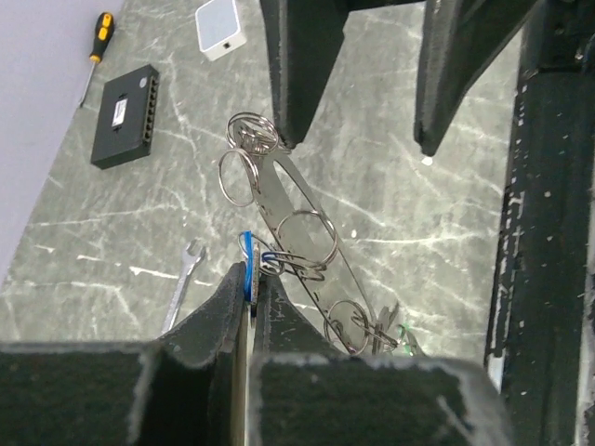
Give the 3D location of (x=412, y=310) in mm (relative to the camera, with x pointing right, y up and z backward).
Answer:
(106, -81, -377)

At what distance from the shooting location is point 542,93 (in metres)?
0.397

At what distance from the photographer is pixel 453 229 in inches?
15.31

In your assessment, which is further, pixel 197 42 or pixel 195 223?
pixel 197 42

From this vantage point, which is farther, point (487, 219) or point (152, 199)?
point (152, 199)

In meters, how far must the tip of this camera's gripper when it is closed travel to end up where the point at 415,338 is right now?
0.264

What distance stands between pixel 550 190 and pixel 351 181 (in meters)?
0.184

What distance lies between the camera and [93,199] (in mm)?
608

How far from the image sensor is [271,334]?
83 millimetres

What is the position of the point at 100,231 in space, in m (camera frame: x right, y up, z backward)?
(-0.291, -0.013, -0.575)

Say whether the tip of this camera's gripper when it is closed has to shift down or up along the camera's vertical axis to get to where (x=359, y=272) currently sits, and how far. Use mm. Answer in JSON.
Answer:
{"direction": "down", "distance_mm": 32}

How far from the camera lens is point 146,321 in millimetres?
488

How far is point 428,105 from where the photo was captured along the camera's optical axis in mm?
119

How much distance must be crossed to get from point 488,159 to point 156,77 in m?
0.509

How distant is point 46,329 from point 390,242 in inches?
19.40

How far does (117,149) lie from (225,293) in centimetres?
55.8

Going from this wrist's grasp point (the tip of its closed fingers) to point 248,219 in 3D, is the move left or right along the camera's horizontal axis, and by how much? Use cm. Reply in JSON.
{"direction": "left", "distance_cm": 4.5}

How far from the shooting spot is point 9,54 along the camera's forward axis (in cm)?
60.6

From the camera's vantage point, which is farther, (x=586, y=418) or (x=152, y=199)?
(x=152, y=199)

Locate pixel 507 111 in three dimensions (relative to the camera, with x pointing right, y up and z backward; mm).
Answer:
(207, 111, -409)

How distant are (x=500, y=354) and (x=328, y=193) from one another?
22.5 centimetres

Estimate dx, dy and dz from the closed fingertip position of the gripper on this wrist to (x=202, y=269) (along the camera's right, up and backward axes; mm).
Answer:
(-102, -39, -334)

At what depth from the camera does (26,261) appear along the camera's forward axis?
2.038 feet

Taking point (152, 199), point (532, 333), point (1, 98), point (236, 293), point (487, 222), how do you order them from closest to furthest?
point (236, 293) → point (532, 333) → point (487, 222) → point (152, 199) → point (1, 98)

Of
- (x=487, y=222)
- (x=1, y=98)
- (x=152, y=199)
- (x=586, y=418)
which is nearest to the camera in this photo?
(x=586, y=418)

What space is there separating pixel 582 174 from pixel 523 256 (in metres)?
0.089

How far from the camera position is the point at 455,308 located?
36.4 cm
